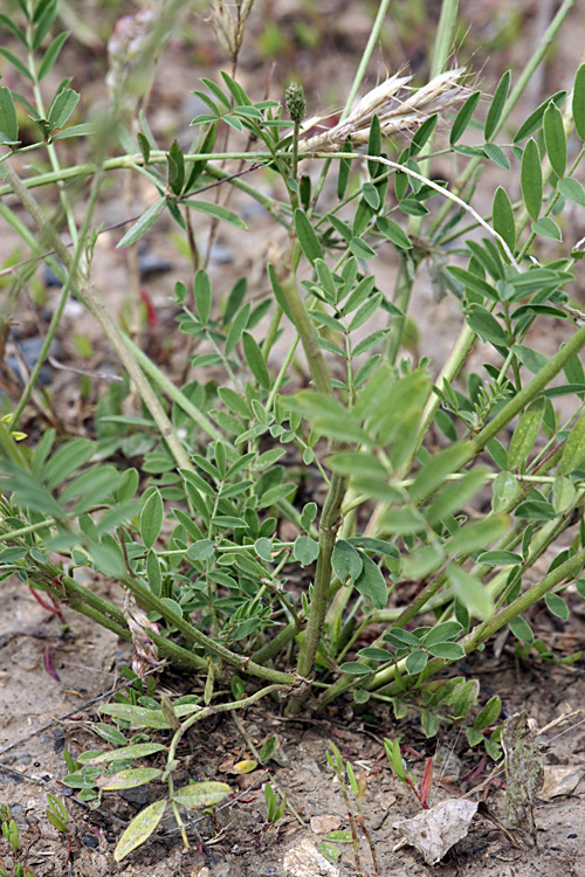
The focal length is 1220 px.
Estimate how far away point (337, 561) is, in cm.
37.3
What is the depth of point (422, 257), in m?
0.475
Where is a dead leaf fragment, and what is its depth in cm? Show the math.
Position in the image: (522, 772)
Edges: (518, 712), (532, 843)
Apparent size = √((532 - 518)² + (843 - 712)²) = 132 px
Real size ≈ 4.1 cm
Distance = focal length · real size / apparent size = 1220 · 4.1 / 132 = 37.9 cm
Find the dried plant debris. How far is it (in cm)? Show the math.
Position in the image: (389, 110)
Edges: (302, 143), (461, 84)
Apparent size = √((461 - 302)² + (143 - 84)²) = 170 px
Real size ≈ 5.4 cm
Distance = focal length · real size / apparent size = 1220 · 5.4 / 170 = 38.8 cm
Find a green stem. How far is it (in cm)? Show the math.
Position in the image: (319, 585)
Edges: (294, 713), (338, 475)
Apparent size = √((338 - 294)² + (713 - 475)²) = 242 px
Real size ≈ 7.4 cm
Distance = focal length · real size / apparent size = 1220 · 7.4 / 242 = 37.3 cm
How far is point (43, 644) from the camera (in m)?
0.462
